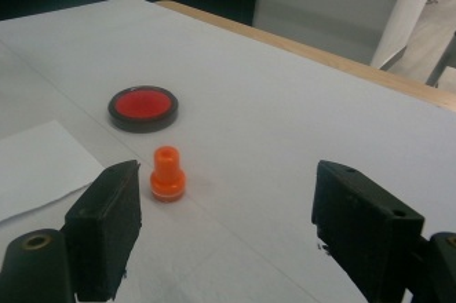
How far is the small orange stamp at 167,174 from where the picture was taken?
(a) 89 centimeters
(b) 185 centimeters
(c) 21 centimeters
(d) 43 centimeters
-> c
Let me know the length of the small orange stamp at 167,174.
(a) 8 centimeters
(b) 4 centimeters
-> b
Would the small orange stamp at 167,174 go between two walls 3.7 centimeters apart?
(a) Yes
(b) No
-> a
